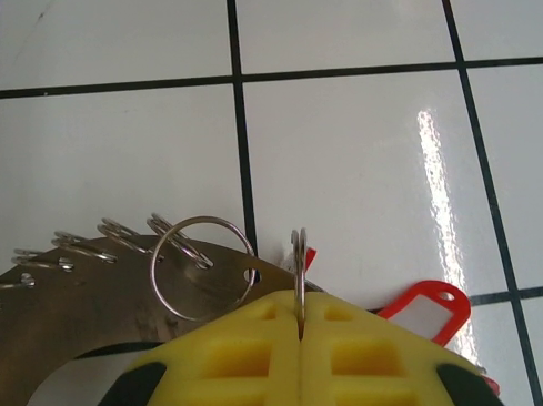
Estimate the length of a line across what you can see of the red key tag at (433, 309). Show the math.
Real size ~ 2.5 cm
Opposite edges: (402, 294), (463, 324)
Size in the image = sqrt((463 - 402)**2 + (324 - 294)**2) = 68 px
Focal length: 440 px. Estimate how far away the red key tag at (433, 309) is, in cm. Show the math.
Distance from the camera = focal length * real size / size in the image = 440 * 2.5 / 68 = 16.2 cm
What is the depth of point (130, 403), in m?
0.06
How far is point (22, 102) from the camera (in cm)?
17.3
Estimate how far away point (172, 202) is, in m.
0.17
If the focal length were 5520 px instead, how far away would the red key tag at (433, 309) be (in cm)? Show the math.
Distance from the camera = focal length * real size / size in the image = 5520 * 2.5 / 68 = 202.9 cm
